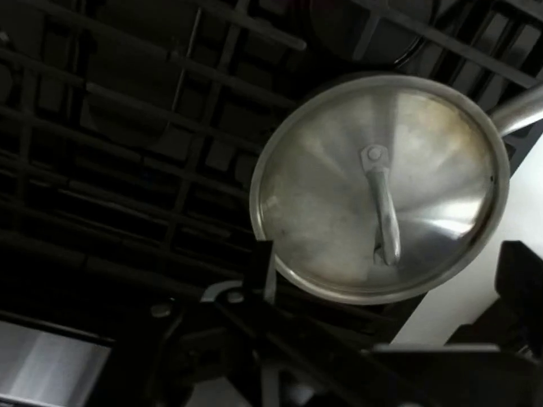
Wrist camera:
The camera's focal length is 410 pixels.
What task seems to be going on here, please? Possibly handling cookware on a stove
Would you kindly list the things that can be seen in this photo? A lidded metal pot, a dark stovetop with black grates, a pale surface to the right, and parts of a black gripper are in view.
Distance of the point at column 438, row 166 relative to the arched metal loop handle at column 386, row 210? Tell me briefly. ~6.0 centimetres
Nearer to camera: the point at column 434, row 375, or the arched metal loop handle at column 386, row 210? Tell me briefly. the point at column 434, row 375
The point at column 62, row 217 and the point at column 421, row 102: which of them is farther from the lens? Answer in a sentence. The point at column 62, row 217, it's more distant.
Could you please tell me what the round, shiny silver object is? It is a metal pot with a lid on it.
